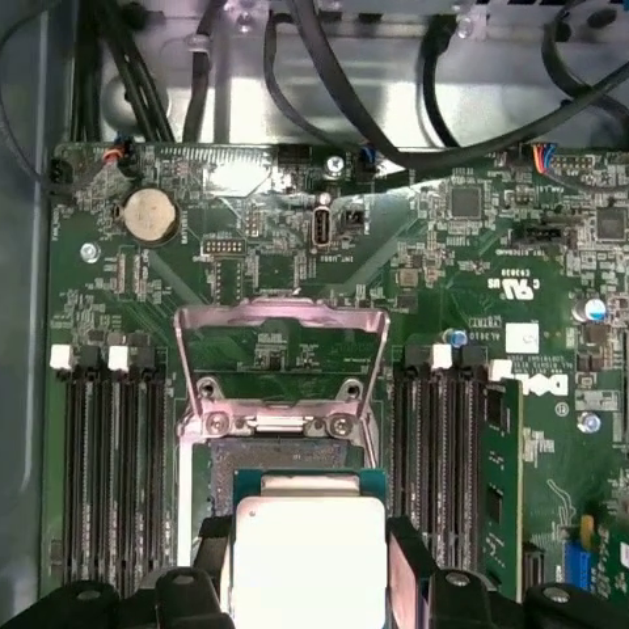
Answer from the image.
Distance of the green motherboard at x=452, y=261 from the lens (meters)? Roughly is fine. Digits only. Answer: 0.20
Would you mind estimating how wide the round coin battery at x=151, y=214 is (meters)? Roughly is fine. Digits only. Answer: 0.02
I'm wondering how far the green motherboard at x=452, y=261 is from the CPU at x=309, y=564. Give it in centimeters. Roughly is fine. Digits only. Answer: 12
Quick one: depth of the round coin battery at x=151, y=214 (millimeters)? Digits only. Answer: 196
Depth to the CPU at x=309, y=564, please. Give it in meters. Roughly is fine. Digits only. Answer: 0.14
